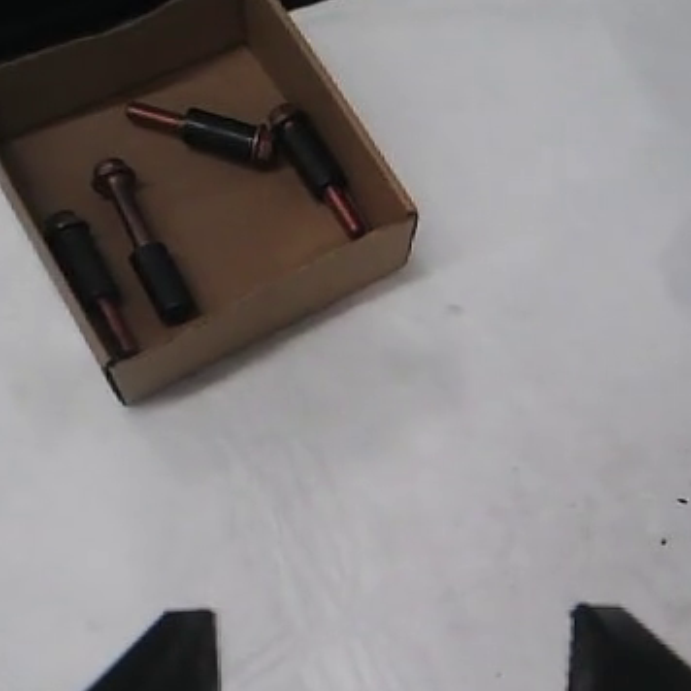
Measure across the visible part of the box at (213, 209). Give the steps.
Real span: about 15.2 cm
Edges: (117, 30), (278, 329)
Span in the image = sqrt((278 - 117)^2 + (329 - 30)^2) = 340 px
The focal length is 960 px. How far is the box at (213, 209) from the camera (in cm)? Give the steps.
Depth = focal length * real span / span in the image = 960 * 15.2 / 340 = 42.9 cm
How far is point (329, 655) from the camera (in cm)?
39.9
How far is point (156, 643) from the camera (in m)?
0.105
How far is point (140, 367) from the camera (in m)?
0.390
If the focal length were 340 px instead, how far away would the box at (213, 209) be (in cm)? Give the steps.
Depth = focal length * real span / span in the image = 340 * 15.2 / 340 = 15.2 cm
